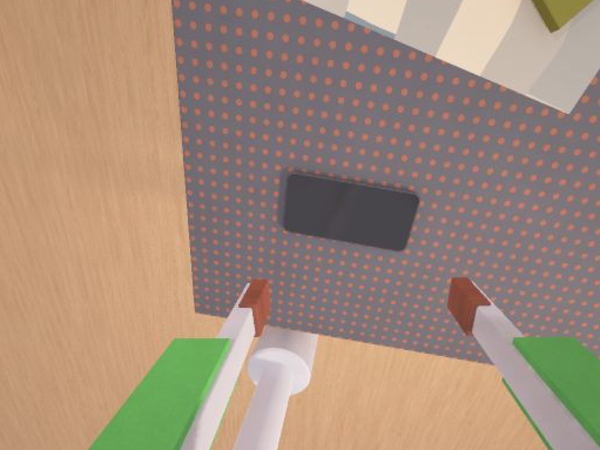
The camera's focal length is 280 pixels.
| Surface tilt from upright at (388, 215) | 90° |
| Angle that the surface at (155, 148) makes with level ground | 0° |
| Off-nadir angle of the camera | 22° |
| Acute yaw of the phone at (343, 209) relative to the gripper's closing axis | 10° |
